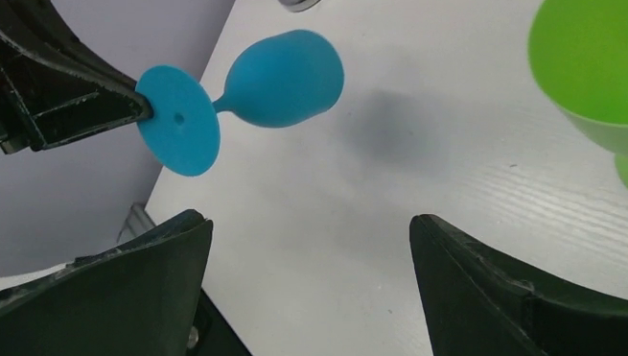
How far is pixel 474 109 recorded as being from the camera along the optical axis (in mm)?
365

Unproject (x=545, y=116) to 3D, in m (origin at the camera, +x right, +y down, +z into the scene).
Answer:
(0.181, -0.048, 0.320)

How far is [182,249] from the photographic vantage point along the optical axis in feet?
0.378

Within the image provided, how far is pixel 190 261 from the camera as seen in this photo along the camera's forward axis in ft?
0.402

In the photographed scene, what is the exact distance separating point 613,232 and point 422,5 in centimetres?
29.0

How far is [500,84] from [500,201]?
0.339 feet

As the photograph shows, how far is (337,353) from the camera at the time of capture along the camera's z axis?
0.404 metres

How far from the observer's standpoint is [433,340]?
0.120m

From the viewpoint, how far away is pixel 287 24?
24.29 inches

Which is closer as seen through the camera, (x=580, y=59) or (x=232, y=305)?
(x=580, y=59)

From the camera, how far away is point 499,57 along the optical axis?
1.183ft

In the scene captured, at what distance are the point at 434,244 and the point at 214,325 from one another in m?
0.497

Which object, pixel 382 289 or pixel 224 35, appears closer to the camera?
pixel 382 289

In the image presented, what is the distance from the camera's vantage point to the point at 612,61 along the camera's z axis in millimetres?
193

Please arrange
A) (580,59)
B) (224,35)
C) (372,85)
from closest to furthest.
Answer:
(580,59) < (372,85) < (224,35)

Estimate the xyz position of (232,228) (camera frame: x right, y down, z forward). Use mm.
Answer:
(-114, 71, 581)

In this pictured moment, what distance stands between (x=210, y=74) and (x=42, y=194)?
0.369 meters

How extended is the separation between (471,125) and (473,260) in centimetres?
29.6

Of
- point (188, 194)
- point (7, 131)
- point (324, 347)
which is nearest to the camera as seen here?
point (7, 131)

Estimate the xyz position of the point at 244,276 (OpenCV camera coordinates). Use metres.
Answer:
(-0.090, 0.127, 0.536)

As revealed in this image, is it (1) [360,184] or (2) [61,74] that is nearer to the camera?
(2) [61,74]

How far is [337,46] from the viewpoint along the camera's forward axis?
1.710 ft

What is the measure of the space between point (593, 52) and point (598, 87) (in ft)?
0.063
